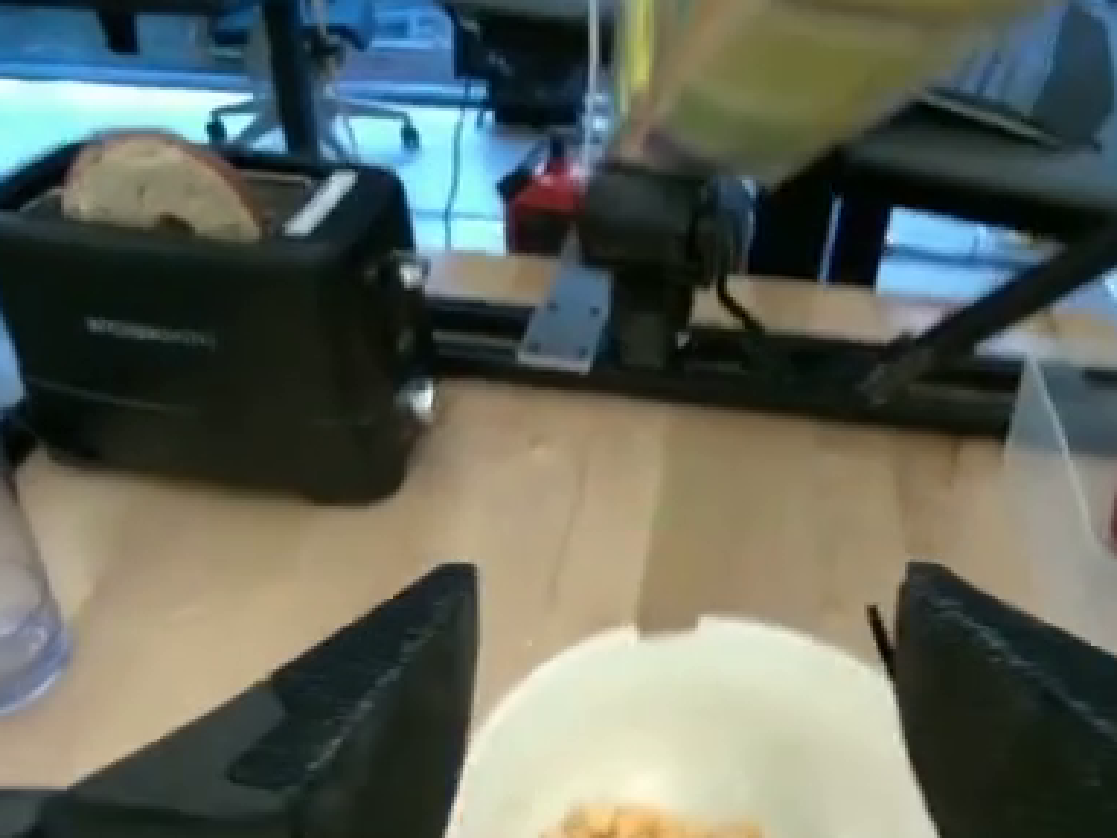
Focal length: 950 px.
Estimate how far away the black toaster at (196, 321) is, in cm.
50.4
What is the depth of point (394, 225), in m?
0.507
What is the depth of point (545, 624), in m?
0.481
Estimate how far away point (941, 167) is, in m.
0.796
